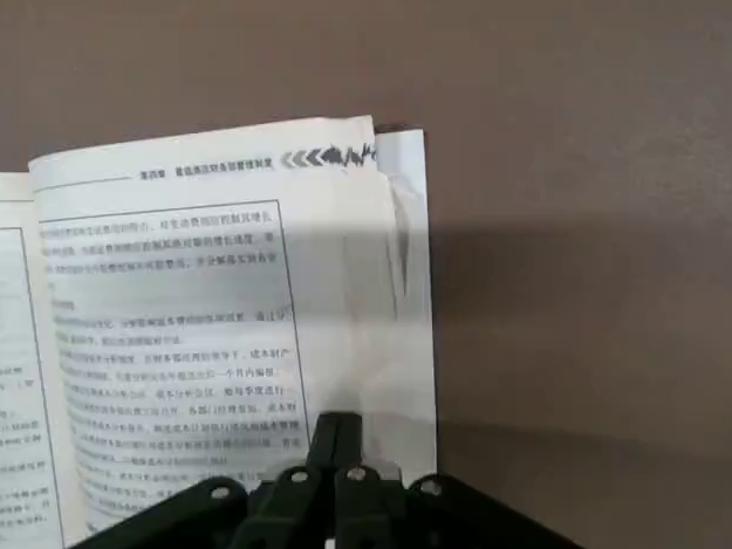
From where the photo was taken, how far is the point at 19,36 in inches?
8.25

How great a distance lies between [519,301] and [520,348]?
0.015 m

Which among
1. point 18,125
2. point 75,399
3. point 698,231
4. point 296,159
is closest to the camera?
point 698,231

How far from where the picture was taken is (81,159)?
0.540 feet

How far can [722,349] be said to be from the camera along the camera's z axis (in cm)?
12.0

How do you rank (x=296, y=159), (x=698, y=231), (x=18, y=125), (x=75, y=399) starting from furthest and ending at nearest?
1. (x=18, y=125)
2. (x=75, y=399)
3. (x=296, y=159)
4. (x=698, y=231)

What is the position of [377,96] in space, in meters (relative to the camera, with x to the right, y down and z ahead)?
(0.004, -0.058, 0.148)

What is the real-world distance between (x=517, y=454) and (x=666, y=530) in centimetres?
4.5

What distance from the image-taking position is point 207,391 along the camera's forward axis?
168 mm

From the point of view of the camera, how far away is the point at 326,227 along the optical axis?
0.149 m

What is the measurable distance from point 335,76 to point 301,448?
0.432 ft

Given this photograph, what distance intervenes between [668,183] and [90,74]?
8.85 inches

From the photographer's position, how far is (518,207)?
13.6 cm

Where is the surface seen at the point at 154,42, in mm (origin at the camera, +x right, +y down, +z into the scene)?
(-85, -93, 181)

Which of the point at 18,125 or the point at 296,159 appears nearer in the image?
the point at 296,159

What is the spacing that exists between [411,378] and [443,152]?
74 millimetres

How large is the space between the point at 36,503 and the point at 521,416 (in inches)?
8.80

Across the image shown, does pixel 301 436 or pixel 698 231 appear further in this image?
pixel 301 436

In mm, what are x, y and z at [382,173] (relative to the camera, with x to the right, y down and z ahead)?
(5, -32, 145)

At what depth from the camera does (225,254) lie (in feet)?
0.517

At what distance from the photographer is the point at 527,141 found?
132 mm

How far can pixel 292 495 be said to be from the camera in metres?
0.101

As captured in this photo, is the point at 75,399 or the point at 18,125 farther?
the point at 18,125
